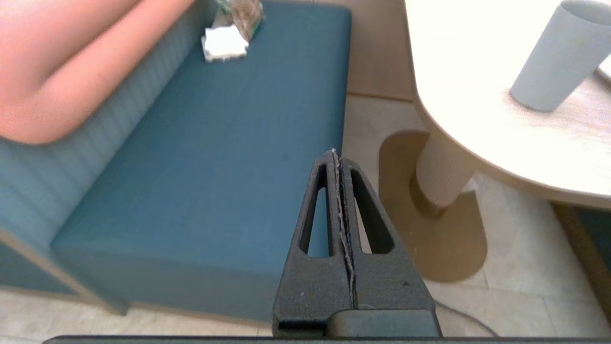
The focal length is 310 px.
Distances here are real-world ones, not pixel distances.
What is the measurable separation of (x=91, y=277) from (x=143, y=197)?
9.91 inches

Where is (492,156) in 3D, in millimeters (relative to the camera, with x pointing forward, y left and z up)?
(362, -214, 21)

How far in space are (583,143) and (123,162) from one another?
2.674 feet

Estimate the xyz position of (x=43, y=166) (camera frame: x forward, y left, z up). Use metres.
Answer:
(0.563, 0.474, 0.013)

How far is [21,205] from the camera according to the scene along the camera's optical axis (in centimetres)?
54.3

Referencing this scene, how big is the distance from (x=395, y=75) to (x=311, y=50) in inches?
24.10

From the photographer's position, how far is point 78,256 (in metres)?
0.618

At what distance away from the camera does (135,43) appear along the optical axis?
0.643 metres

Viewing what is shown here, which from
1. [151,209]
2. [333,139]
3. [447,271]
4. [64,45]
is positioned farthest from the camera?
[447,271]

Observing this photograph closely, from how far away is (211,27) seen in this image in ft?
3.611

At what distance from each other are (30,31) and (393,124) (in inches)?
49.45

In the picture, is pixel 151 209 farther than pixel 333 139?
No

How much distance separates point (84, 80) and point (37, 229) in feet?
0.950

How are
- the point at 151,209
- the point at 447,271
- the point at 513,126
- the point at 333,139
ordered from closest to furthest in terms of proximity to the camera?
the point at 513,126 → the point at 151,209 → the point at 333,139 → the point at 447,271

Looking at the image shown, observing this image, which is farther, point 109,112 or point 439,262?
point 439,262

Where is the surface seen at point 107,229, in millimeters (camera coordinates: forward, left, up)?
(602, 385, -106)

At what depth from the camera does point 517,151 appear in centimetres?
37.1

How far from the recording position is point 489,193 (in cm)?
121.5

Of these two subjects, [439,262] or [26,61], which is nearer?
[26,61]

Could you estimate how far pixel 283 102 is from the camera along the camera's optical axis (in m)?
0.866

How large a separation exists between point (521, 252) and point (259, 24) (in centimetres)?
120.9

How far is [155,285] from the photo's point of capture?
694mm

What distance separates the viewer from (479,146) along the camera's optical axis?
372mm
